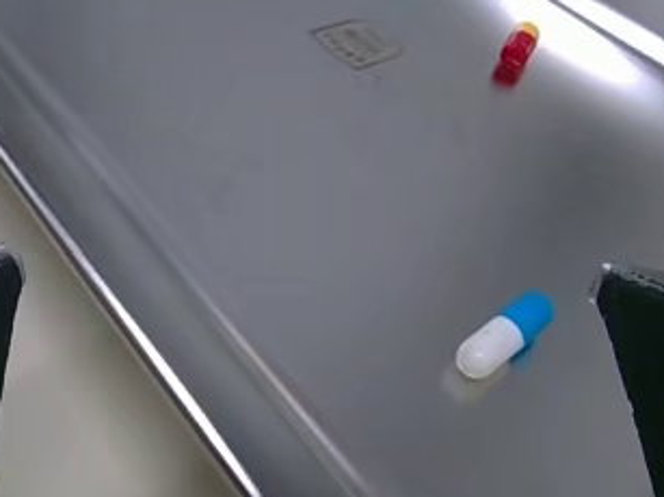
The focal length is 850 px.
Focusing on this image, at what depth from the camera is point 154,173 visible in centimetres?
17.7

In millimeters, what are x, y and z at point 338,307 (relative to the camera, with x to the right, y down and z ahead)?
(1, 11, 163)

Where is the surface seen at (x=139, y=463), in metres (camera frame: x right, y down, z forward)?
(-0.031, 0.034, 0.133)

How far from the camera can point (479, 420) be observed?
0.152 m

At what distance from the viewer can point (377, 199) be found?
0.186 meters

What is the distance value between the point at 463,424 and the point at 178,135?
0.289 feet

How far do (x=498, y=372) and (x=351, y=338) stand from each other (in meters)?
0.028

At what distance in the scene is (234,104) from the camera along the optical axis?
0.654 feet

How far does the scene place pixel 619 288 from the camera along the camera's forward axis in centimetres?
10.4

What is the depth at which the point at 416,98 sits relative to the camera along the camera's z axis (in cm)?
21.6

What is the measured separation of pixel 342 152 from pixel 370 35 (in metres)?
0.052

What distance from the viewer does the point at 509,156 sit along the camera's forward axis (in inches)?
8.16

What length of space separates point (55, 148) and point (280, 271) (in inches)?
1.95

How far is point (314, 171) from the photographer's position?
188 mm

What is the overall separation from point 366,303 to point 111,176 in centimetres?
5.9

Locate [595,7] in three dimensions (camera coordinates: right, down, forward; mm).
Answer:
(80, -73, 263)

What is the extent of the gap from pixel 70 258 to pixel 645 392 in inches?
3.25

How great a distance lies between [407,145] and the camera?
202 millimetres
